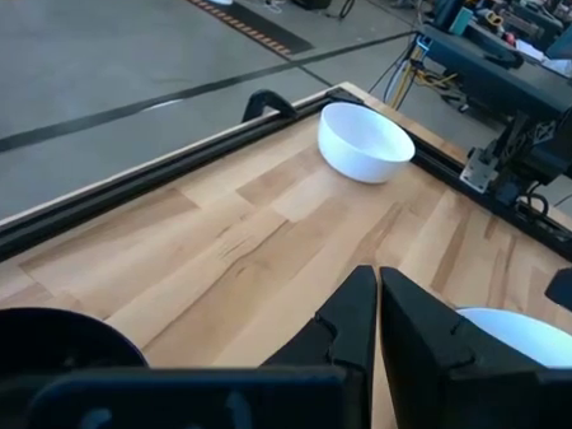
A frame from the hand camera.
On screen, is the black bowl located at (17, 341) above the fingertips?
No.
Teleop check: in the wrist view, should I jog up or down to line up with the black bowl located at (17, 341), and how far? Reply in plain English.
In the end effector's frame, the black bowl located at (17, 341)'s up/down displacement from the approach line is 0.113 metres down.
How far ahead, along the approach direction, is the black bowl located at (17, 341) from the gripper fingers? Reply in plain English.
The gripper's remaining advance to be level with the black bowl located at (17, 341) is 0.120 metres.
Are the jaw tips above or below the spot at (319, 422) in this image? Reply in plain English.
The jaw tips appear above the spot at (319, 422) in the image.
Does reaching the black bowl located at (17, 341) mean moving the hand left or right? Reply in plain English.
The side of the gripper that the black bowl located at (17, 341) is on is the left.
